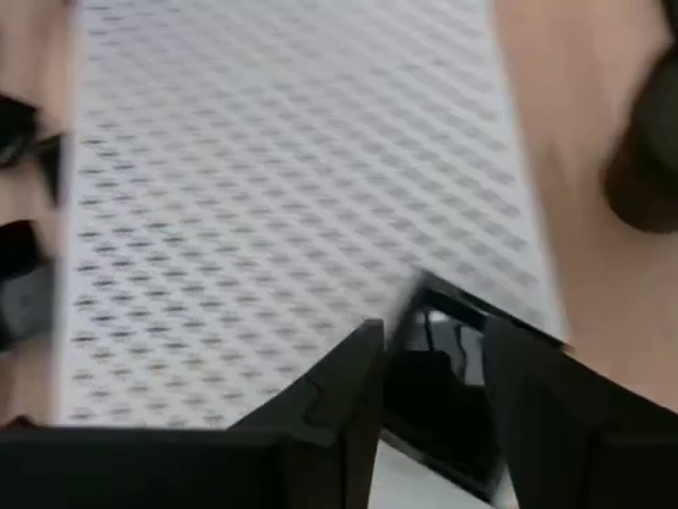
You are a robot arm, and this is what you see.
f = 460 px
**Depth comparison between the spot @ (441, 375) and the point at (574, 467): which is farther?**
The spot @ (441, 375).

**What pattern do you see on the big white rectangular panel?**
It has many rows of small, dark, dash-like marks.

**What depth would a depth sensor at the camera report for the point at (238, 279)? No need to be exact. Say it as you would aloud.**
Twenty centimetres.

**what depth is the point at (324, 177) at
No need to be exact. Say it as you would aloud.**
Twenty-one centimetres.

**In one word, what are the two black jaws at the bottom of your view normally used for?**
Gripping

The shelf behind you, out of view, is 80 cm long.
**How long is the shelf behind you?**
80 cm

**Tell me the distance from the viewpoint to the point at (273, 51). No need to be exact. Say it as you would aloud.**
Twenty-three centimetres.

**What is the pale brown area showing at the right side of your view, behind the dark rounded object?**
It is a flat, wood-coloured surface that other things are resting on.

